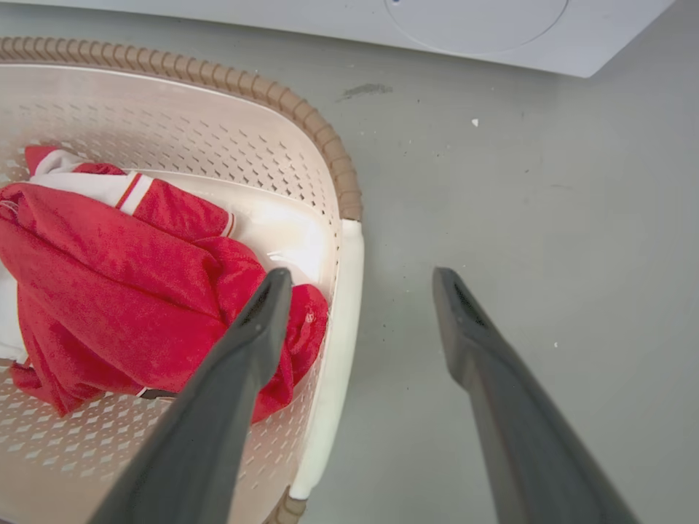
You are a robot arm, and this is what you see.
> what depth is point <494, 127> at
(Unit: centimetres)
31.0 centimetres
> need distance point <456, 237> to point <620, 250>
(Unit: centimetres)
13.5 centimetres
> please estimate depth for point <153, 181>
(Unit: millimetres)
265 millimetres
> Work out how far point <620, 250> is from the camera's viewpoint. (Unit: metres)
0.291 metres
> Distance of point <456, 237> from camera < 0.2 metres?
no
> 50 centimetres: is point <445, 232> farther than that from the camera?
no
